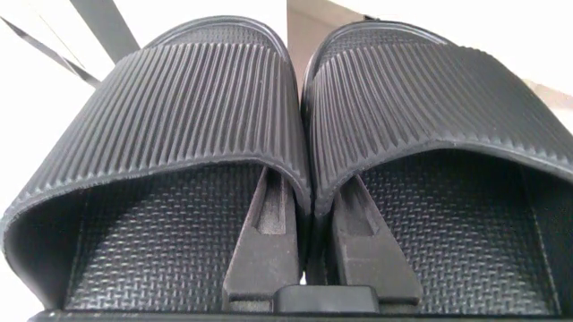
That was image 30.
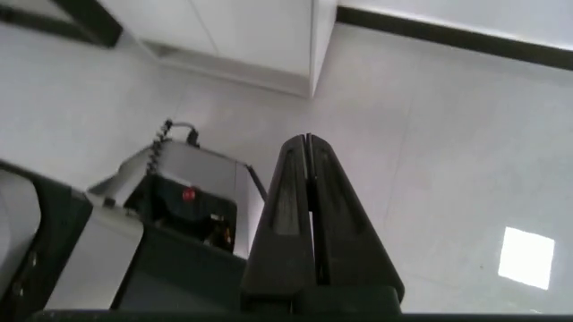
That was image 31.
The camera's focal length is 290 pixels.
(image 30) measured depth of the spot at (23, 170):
103 cm
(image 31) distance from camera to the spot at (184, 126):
102 cm
